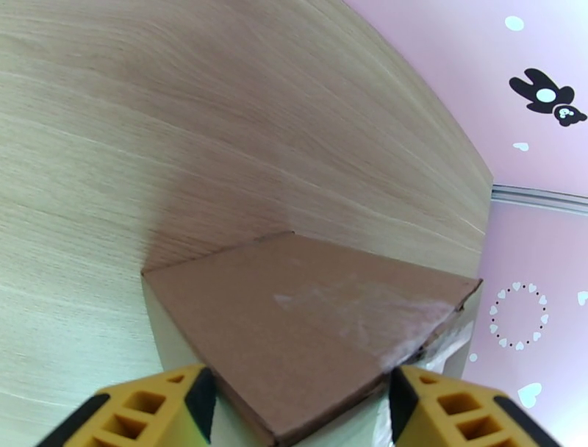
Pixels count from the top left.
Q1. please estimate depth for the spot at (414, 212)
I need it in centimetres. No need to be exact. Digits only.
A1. 39

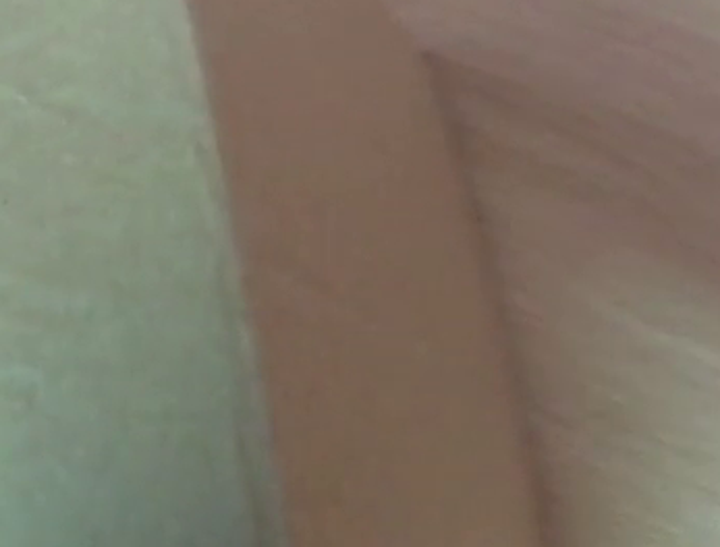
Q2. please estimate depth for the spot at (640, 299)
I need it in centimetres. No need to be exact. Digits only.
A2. 24

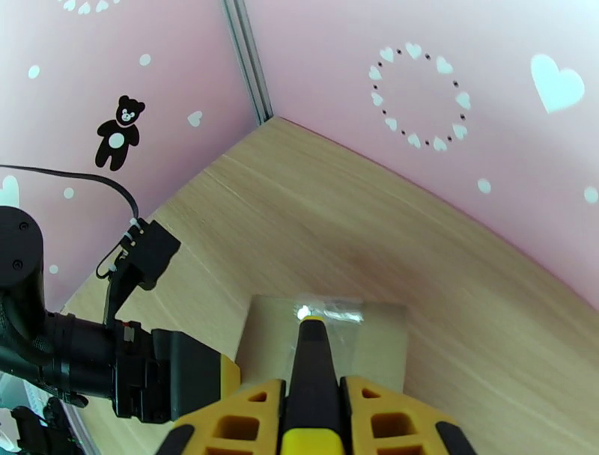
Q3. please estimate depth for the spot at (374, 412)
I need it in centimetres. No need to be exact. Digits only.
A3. 7

